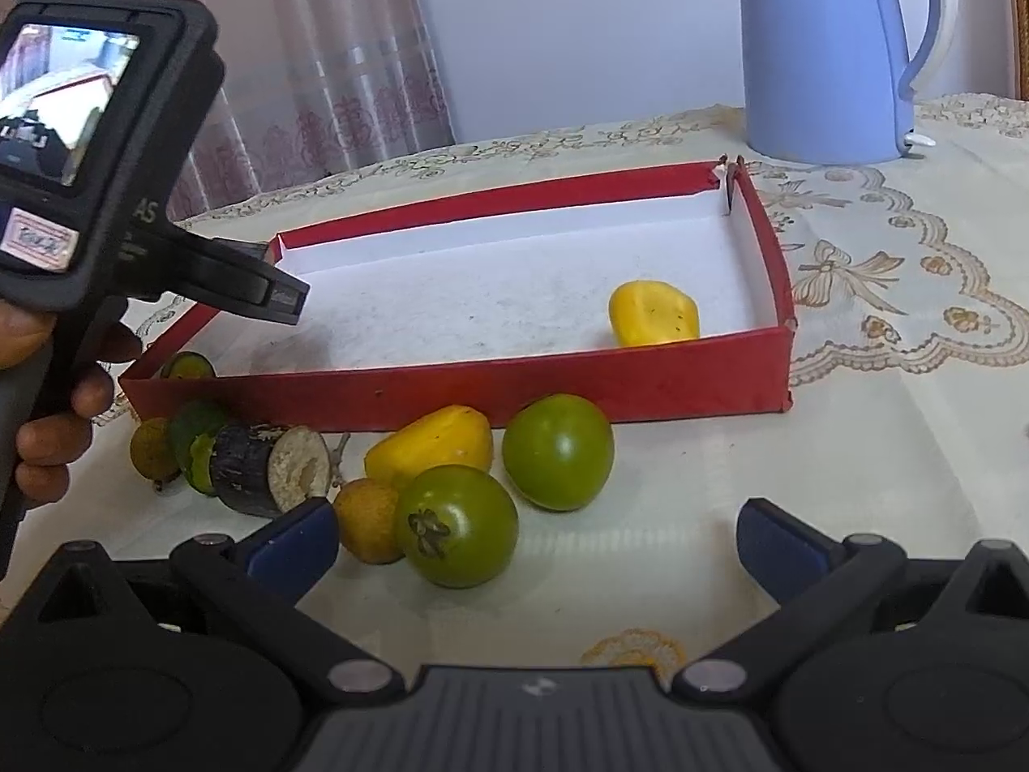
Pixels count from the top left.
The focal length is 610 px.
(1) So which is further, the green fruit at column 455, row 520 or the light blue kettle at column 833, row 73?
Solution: light blue kettle
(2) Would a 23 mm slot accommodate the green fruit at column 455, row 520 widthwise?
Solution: nope
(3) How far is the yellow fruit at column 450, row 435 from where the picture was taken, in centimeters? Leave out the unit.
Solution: 19.1
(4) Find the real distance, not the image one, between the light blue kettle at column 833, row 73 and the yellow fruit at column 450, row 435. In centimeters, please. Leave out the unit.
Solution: 39.9
